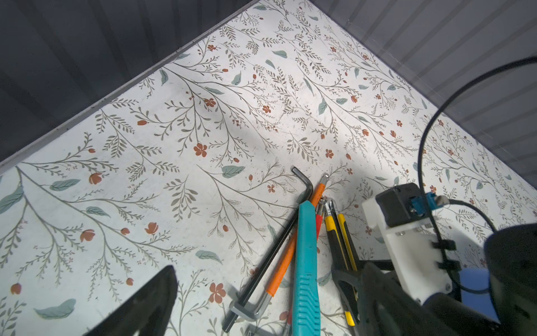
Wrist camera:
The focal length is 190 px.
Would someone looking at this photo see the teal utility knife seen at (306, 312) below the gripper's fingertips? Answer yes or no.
yes
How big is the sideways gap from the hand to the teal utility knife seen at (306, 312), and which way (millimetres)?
right: 43
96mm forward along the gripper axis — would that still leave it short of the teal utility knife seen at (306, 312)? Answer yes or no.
no
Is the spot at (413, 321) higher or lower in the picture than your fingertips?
lower
